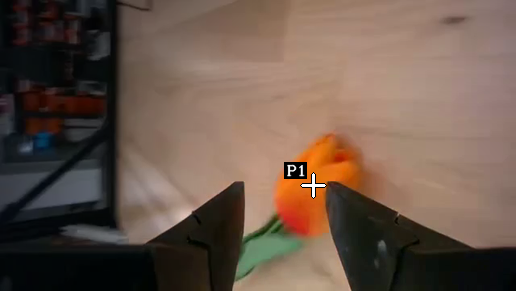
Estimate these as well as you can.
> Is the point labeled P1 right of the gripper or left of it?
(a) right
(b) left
a
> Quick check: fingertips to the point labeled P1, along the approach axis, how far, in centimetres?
0.7 centimetres.
